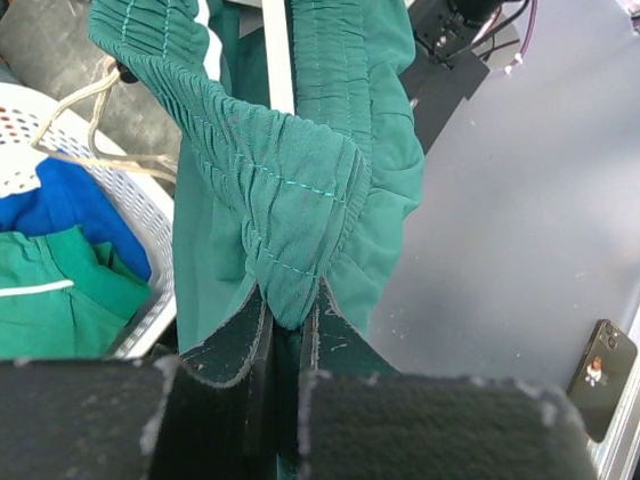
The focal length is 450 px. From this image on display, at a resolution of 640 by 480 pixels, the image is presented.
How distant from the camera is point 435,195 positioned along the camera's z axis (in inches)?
21.52

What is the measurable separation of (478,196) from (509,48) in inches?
9.18

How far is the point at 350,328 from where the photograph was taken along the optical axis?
97 millimetres

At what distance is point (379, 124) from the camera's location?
25.7 cm

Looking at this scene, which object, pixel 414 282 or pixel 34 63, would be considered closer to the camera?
pixel 34 63

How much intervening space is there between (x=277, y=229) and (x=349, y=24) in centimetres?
20.6

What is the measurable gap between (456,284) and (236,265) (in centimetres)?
44.2

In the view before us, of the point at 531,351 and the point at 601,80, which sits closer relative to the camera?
the point at 531,351

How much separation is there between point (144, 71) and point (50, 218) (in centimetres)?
30.5

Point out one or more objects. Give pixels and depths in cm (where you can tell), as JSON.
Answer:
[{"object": "gathered elastic waistband", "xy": [284, 181], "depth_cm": 10.6}, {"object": "hanger bar", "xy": [276, 33]}]

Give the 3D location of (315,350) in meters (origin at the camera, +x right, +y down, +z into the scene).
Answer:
(-0.001, 0.021, 0.085)

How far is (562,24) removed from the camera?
2.212ft

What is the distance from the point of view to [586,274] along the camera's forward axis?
0.609 metres

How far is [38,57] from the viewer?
424 mm

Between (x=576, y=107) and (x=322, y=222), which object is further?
(x=576, y=107)

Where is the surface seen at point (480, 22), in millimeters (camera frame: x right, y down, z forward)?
(214, -290, 585)

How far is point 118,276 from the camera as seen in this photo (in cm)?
34.2

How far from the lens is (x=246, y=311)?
4.16 inches
